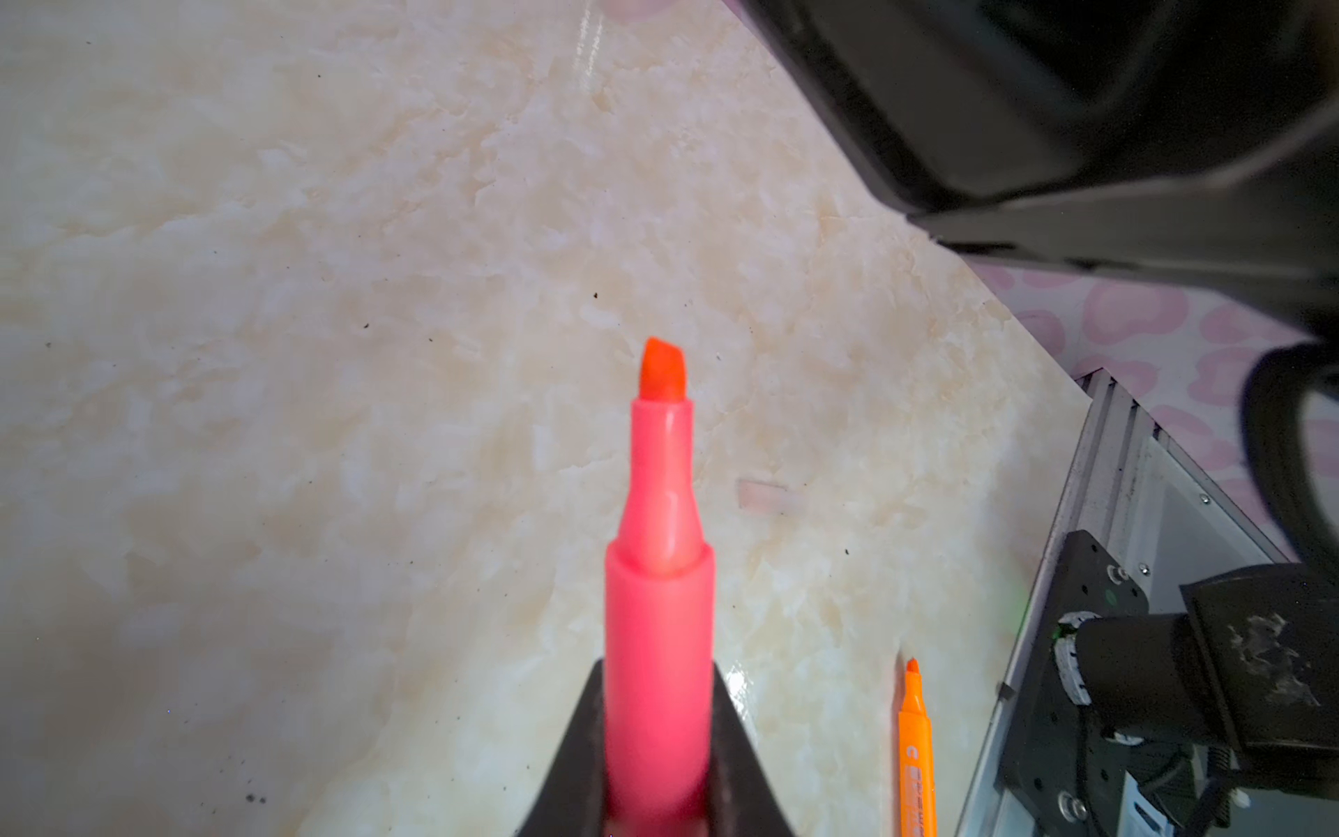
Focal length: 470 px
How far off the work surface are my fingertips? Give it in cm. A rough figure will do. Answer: The tips are 13 centimeters up.
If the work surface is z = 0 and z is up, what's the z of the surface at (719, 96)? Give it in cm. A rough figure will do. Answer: Its height is 0 centimeters.
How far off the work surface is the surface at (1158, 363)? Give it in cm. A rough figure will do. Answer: Its height is 3 centimeters.
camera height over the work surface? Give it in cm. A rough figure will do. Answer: The camera is at 23 centimeters.
